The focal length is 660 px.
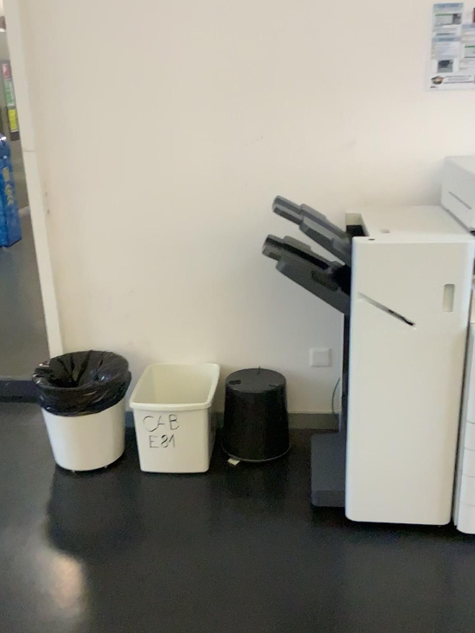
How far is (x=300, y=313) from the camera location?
2.80 m

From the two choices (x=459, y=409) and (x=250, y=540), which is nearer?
(x=459, y=409)

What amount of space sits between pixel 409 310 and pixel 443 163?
2.09 feet

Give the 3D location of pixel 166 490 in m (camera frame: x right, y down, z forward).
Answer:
(-0.27, 0.66, 2.53)

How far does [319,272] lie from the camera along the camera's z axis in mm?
2130

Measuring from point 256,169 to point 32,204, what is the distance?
3.00ft

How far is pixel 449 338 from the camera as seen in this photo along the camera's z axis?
2.01 meters

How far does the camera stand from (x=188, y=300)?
2806mm

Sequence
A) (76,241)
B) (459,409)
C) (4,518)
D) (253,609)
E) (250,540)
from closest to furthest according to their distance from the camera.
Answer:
(253,609) → (459,409) → (250,540) → (4,518) → (76,241)

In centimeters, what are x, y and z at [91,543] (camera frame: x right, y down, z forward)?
(-49, 76, 223)

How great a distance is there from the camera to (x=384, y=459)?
2166 millimetres

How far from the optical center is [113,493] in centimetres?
251

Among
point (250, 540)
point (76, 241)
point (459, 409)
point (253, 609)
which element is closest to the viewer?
point (253, 609)

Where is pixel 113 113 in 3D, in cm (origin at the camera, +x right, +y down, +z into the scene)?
(-48, -78, 256)

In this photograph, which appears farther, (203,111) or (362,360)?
(203,111)

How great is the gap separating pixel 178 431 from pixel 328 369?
720mm

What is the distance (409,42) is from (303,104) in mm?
434

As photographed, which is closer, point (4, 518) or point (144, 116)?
point (4, 518)

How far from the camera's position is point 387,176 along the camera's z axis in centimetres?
256

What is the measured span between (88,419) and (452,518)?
1.37 metres

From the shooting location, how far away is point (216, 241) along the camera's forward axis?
2.71m

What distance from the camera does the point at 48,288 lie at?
2.83 meters

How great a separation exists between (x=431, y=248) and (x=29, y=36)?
5.53 feet
